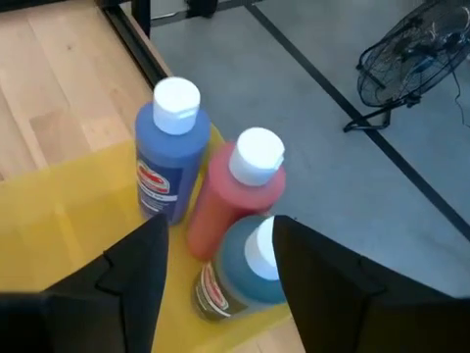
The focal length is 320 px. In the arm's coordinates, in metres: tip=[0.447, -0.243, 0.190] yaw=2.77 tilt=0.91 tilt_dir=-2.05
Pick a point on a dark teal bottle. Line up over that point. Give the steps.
Dark teal bottle: at (244, 277)
Going straight down, the gripper lands at: (176, 312)
Gap right in the image ≈ 0.023 m
Gap up in the image ≈ -0.001 m
Image right, in the arm's axes = (cos(yaw), sin(yaw)) = (cos(2.77), sin(2.77)) = (-0.932, 0.363)
Image up, in the arm's axes = (-sin(yaw), cos(yaw)) = (-0.363, -0.932)
Move = gap right × image right + gap up × image up = 0.023 × (-0.932, 0.363) + (-0.001) × (-0.363, -0.932) = (-0.021, 0.009) m
Goal = tip + move = (0.447, -0.243) + (-0.021, 0.009) = (0.426, -0.234) m
Distance to move = √((-0.021)² + 0.009²) = 0.023 m
Lined up to begin with (within 0.02 m)? 0.023 ≥ 0.02, so no
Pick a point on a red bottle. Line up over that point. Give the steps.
Red bottle: at (232, 196)
Going straight down, the gripper lands at: (176, 312)
Gap right in the image ≈ 0.020 m
Gap up in the image ≈ 0.045 m
Image right, in the arm's axes = (cos(yaw), sin(yaw)) = (cos(2.77), sin(2.77)) = (-0.932, 0.363)
Image up, in the arm's axes = (-sin(yaw), cos(yaw)) = (-0.363, -0.932)
Move = gap right × image right + gap up × image up = 0.020 × (-0.932, 0.363) + 0.045 × (-0.363, -0.932) = (-0.035, -0.035) m
Goal = tip + move = (0.447, -0.243) + (-0.035, -0.035) = (0.412, -0.278) m
Distance to move = √((-0.035)² + (-0.035)²) = 0.049 m
Lined up to begin with (within 0.02 m)? 0.049 ≥ 0.02, so no
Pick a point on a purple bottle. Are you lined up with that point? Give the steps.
Purple bottle: at (169, 156)
Going straight down, the gripper lands at: (176, 312)
Gap right in the image ≈ -0.018 m
Gap up in the image ≈ 0.073 m
Image right, in the arm's axes = (cos(yaw), sin(yaw)) = (cos(2.77), sin(2.77)) = (-0.932, 0.363)
Image up, in the arm's axes = (-sin(yaw), cos(yaw)) = (-0.363, -0.932)
Move = gap right × image right + gap up × image up = -0.018 × (-0.932, 0.363) + 0.073 × (-0.363, -0.932) = (-0.010, -0.075) m
Goal = tip + move = (0.447, -0.243) + (-0.010, -0.075) = (0.437, -0.318) m
Distance to move = √((-0.010)² + (-0.075)²) = 0.076 m
Lined up (within 0.02 m)? 0.076 ≥ 0.02, so no
